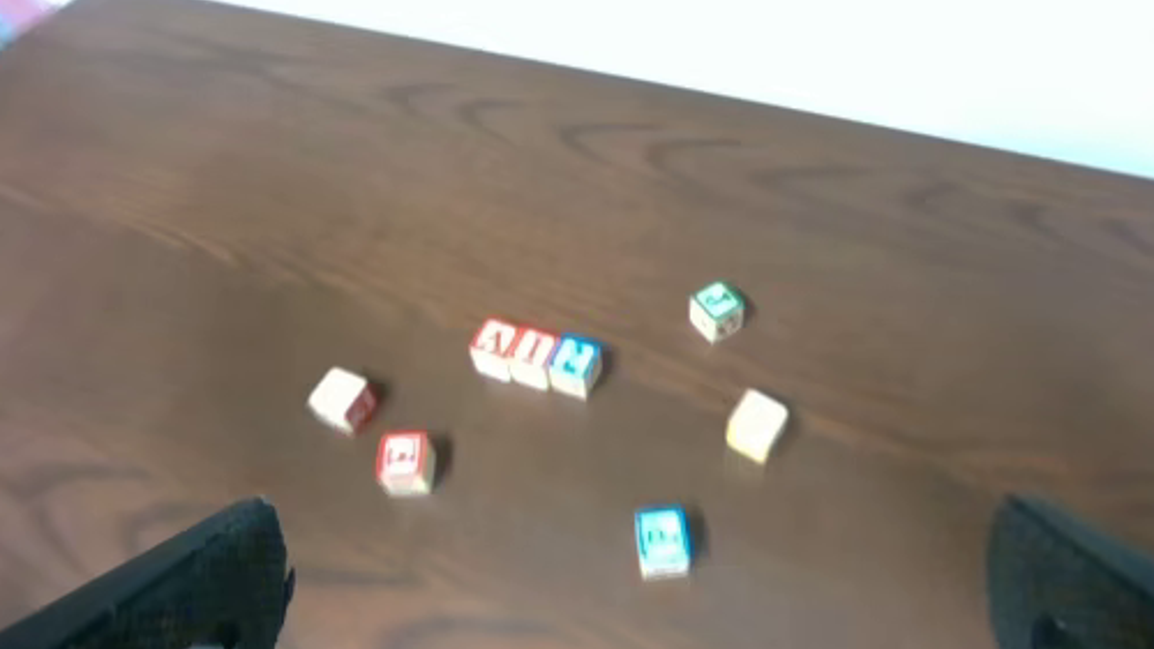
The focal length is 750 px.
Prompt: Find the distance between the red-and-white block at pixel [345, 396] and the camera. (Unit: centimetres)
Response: 53.0

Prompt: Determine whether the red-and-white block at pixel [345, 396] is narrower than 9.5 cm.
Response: Yes

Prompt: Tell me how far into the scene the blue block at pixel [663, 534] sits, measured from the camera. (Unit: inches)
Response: 18.1

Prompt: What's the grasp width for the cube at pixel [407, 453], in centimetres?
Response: 3.7

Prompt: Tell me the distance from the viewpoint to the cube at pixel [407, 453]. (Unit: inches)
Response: 19.7

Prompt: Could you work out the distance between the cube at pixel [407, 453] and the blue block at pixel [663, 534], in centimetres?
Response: 17.8

